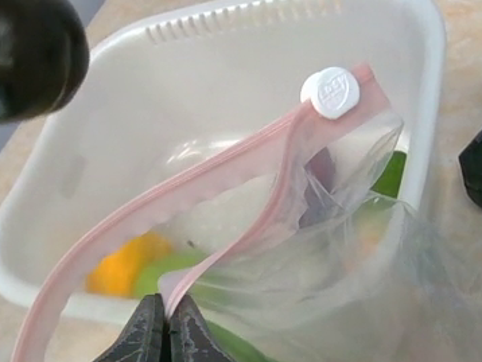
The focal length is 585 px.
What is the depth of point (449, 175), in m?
0.471
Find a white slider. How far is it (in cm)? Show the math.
Location: (330, 93)
Opposite edges: (315, 108), (350, 72)
Apparent size = sqrt((350 - 315)^2 + (108 - 72)^2) = 50 px
Real size ≈ 1.5 cm
Distance from the camera = focal length * real size / apparent size = 585 * 1.5 / 50 = 17.6 cm
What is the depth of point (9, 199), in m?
0.505
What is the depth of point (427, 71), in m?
0.354
